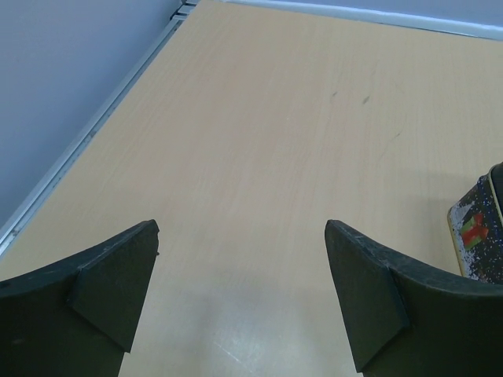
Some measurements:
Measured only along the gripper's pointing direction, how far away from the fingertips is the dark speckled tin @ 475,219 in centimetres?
About 3.7 centimetres along the axis.

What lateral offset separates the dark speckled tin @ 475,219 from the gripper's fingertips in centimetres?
Close to 16.0 centimetres right.

